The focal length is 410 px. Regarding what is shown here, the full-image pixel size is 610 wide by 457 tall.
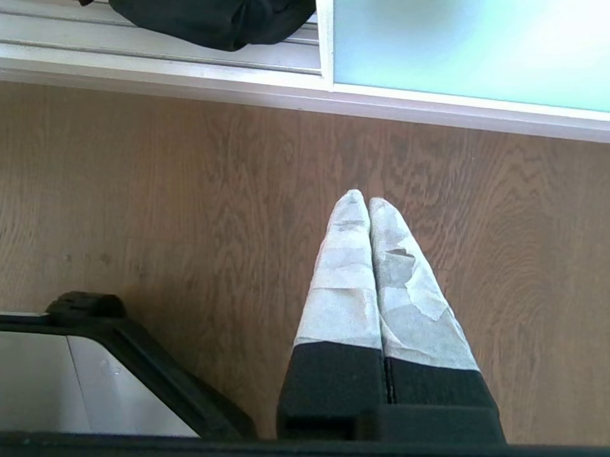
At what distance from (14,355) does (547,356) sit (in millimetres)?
642

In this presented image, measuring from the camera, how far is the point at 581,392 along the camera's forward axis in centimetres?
56.1

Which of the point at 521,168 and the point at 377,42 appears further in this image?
the point at 521,168

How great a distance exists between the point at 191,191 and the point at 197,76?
163 mm

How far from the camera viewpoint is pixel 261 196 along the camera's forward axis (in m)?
0.606

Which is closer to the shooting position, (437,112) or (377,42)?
(377,42)

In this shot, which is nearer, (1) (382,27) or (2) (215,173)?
(1) (382,27)

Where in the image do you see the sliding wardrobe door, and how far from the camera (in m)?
(522, 51), 0.375 m

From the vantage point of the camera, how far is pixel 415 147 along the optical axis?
59.2cm

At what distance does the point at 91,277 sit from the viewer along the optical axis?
62.1 cm

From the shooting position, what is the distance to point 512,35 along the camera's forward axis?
1.151ft

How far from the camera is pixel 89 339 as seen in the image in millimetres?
364

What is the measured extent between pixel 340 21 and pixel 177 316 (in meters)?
0.459

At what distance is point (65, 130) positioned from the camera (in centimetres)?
62.6

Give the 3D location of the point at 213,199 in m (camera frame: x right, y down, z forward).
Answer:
(-0.135, -0.043, 0.611)

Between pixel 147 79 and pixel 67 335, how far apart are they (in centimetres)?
35.8

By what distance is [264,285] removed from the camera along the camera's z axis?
60.4 cm

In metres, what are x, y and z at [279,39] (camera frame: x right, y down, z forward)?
(-0.031, -0.238, 0.514)
